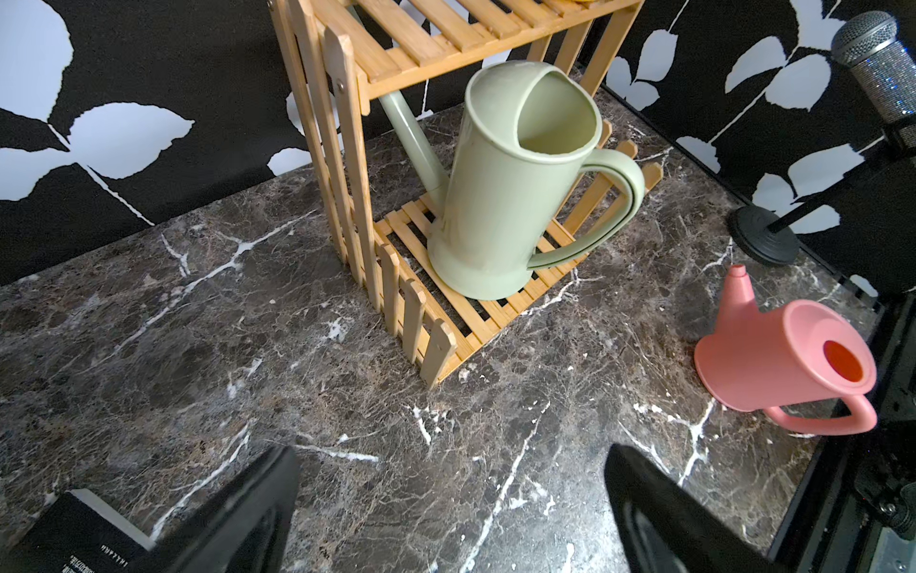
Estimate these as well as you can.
1. What's the straight-line gap from fingertip to the pink can at 783,357? (in millimeters) Answer in JSON.
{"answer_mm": 416}
2. In this image, how far are the gripper's fingertips from the shelf rack at 421,50? (in millimeters) Answer in JSON.
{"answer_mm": 192}
3. Question for the scene: gripper goes 100 mm ahead in its facing direction — is the pale green can at 505,189 still beyond it? Answer in JSON.
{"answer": true}
4. How far apart sideways are the gripper tips and the pale green can at 505,189, and in what direction? (in millimeters) Answer in JSON. Count right as positive.
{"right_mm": 46}
